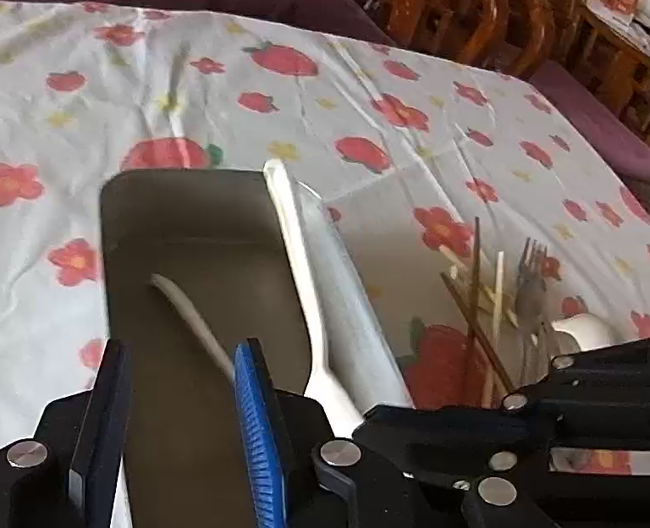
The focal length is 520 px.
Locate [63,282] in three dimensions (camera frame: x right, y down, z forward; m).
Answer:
(-0.138, 0.011, 0.253)

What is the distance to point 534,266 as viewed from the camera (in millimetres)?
419

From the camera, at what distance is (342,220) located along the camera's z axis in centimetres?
37.1

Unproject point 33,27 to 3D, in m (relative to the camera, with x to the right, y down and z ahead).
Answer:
(-0.285, -0.242, 0.427)

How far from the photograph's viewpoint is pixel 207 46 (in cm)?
49.9

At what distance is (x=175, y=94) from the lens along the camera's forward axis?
1.356ft

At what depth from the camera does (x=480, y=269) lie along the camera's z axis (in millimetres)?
390

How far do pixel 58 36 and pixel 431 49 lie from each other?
73.3 centimetres

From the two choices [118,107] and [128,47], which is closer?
[118,107]

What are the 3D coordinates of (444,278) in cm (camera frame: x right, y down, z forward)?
(8.6, 1.1, 36.7)

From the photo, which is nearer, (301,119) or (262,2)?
(301,119)

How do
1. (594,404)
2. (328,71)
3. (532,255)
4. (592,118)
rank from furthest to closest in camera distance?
(592,118), (328,71), (532,255), (594,404)

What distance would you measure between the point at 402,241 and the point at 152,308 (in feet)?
0.629

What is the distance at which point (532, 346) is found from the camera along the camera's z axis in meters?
0.344

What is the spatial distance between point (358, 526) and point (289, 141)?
0.376 meters

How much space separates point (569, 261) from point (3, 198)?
0.465 metres

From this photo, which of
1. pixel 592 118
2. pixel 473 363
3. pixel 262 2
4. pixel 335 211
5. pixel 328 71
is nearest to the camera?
pixel 473 363

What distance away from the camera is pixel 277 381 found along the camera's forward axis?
0.860ft

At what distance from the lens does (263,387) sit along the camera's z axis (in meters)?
0.102

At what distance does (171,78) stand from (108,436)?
41.0cm

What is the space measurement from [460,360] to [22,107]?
36.4 centimetres

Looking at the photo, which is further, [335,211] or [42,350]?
[335,211]

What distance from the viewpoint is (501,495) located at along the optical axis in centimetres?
7.5
